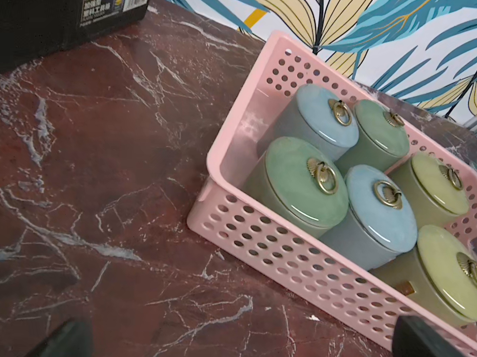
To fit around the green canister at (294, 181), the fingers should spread 8.2 cm.
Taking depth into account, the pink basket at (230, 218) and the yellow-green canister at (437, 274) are 17.9 cm apart.
